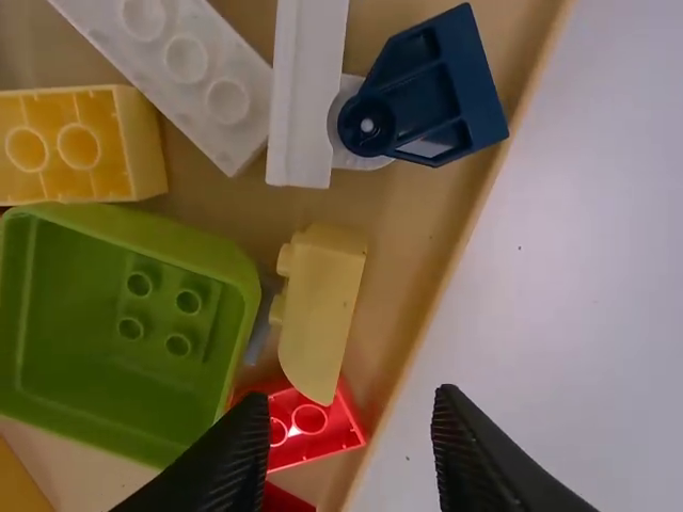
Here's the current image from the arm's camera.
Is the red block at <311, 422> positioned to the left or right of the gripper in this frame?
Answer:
Left
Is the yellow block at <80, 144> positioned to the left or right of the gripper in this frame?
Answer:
Left
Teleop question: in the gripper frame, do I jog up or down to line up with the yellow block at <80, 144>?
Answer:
Up
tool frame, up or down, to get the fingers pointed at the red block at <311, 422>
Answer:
Down
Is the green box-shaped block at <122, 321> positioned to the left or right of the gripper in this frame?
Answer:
Left
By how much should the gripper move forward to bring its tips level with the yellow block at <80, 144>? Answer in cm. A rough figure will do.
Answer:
5 cm
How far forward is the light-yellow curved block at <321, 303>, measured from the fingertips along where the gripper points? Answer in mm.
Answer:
30 mm
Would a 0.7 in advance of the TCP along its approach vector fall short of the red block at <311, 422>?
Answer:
Yep
